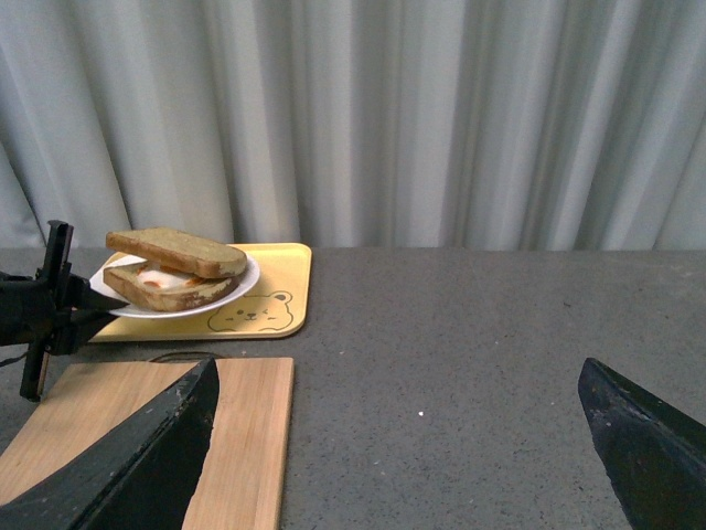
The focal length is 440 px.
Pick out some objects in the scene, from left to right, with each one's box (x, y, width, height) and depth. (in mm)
1. wooden cutting board: [0, 358, 293, 172], 345 mm
2. gray curtain: [0, 0, 706, 250], 668 mm
3. yellow tray: [92, 243, 220, 99], 579 mm
4. sandwich: [103, 227, 144, 85], 508 mm

